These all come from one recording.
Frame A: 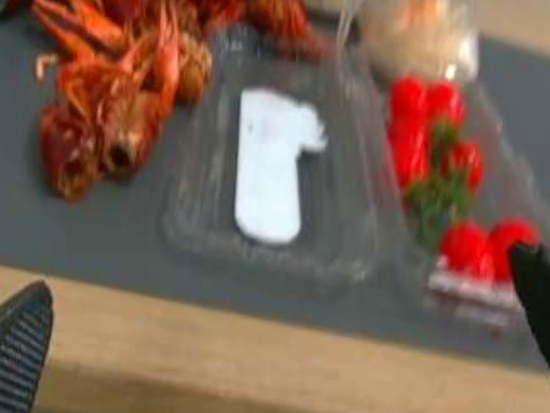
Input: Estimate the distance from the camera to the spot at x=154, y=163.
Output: 10.9 inches
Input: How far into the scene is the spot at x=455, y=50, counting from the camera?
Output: 16.2 inches
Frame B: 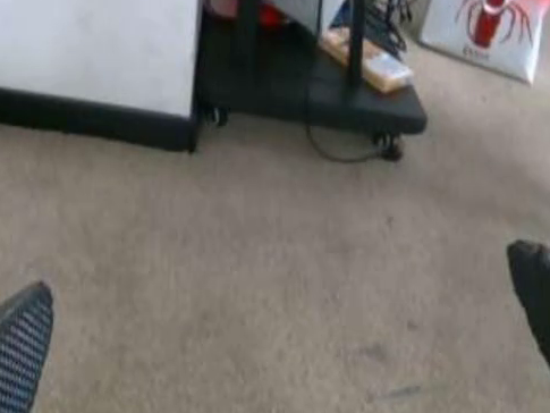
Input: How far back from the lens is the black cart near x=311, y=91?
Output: 38.6 inches
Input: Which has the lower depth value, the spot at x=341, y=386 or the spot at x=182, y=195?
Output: the spot at x=341, y=386
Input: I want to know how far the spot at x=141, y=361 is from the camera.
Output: 23.8 inches
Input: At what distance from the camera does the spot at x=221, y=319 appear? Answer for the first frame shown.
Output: 8.8 inches
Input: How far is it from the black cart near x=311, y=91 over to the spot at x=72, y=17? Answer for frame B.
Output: 16.1 inches
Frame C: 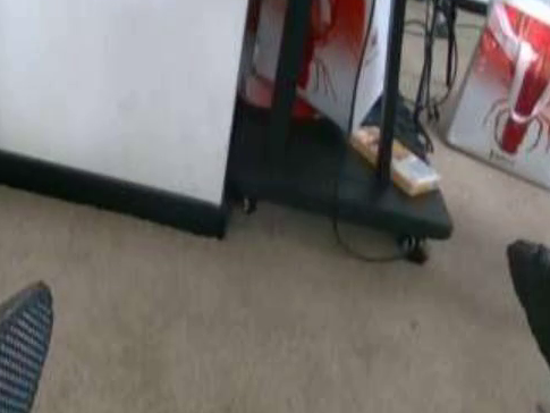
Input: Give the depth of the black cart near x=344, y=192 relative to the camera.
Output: 39.3 inches
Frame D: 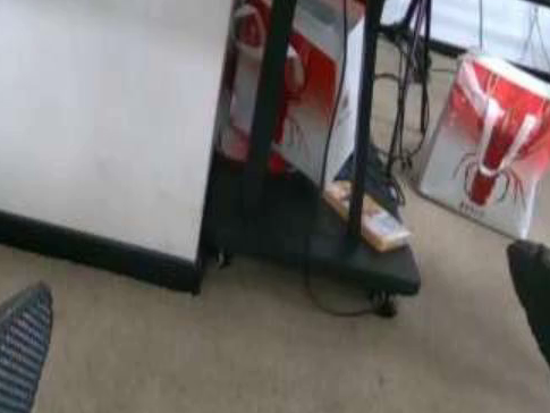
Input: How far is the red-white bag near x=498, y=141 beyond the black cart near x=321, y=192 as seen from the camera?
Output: 9.6 inches
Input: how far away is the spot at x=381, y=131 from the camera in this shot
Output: 72.7 inches
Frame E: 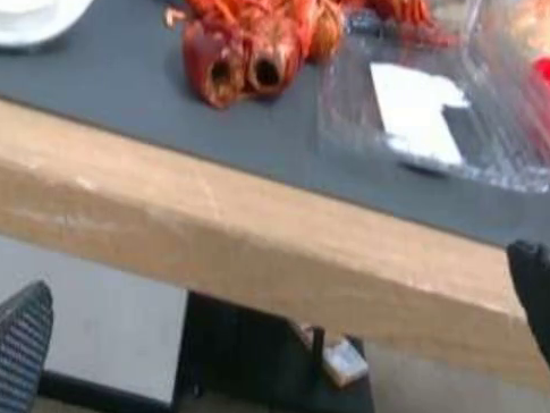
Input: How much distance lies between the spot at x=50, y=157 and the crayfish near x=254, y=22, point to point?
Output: 4.5 inches
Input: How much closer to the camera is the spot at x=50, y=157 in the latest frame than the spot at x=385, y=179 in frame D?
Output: 43.9 inches
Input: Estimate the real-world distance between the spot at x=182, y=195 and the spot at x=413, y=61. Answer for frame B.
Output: 30.1 inches
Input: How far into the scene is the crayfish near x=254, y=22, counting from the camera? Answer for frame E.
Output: 9.9 inches
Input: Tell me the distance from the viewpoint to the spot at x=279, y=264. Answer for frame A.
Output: 9.5 inches
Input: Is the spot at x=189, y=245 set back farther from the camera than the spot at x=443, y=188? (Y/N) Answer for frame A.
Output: N
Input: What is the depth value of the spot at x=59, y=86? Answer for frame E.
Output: 8.1 inches
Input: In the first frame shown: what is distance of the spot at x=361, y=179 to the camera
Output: 12.0 inches
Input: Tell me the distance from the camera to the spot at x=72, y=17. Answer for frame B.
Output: 31.6 inches
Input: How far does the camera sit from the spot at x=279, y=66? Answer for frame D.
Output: 37.0 inches
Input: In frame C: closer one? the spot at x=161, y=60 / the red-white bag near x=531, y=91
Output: the spot at x=161, y=60
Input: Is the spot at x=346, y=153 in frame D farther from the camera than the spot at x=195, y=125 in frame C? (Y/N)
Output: Y
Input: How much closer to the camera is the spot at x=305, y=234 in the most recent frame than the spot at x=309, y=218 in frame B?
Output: 26.7 inches
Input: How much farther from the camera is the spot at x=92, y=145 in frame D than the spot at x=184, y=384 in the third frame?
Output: 6.4 inches
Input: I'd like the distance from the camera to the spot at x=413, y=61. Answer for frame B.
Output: 54.0 inches
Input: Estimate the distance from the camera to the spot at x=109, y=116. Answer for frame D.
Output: 32.9 inches
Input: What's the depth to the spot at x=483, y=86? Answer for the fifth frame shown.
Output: 13.1 inches
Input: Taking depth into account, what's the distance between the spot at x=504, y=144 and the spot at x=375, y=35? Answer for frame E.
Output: 5.5 inches
